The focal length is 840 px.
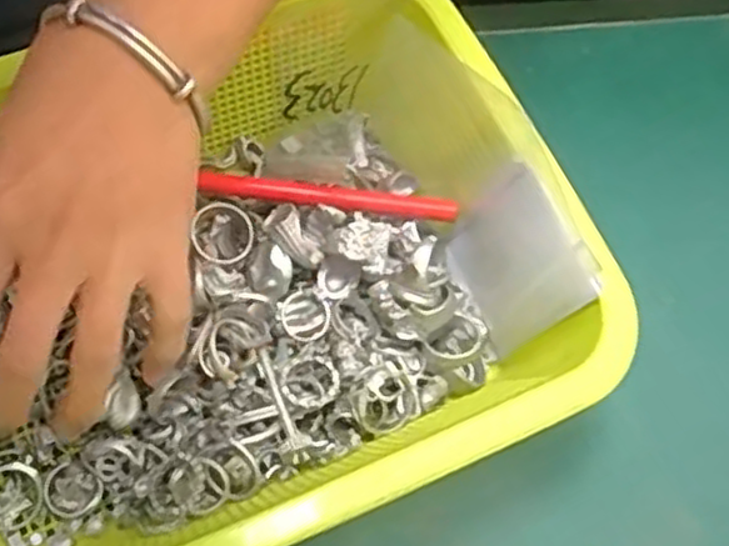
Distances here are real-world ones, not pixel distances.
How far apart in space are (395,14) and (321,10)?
0.102ft

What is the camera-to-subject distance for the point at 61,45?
25.1 centimetres

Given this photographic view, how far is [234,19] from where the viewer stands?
0.272 metres

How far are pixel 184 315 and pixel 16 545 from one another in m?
0.108

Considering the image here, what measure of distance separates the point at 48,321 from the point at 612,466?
225mm

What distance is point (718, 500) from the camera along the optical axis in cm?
34.5

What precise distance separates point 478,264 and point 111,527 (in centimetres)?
17.4

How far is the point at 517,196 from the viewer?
0.313 meters

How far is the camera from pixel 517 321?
0.330m

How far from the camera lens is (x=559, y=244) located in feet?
0.984

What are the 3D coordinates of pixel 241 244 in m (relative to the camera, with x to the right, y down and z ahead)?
(-0.053, -0.012, 0.349)

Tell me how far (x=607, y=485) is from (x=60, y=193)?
0.237 metres

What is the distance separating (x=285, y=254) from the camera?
0.329 metres

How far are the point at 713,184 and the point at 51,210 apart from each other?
1.000ft

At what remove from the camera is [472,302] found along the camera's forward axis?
1.148 ft

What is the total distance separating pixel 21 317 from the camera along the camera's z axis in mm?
254

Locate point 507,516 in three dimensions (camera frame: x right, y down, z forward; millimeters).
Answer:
(54, 94, 334)

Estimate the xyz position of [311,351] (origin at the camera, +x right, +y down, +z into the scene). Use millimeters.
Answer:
(-22, 31, 331)
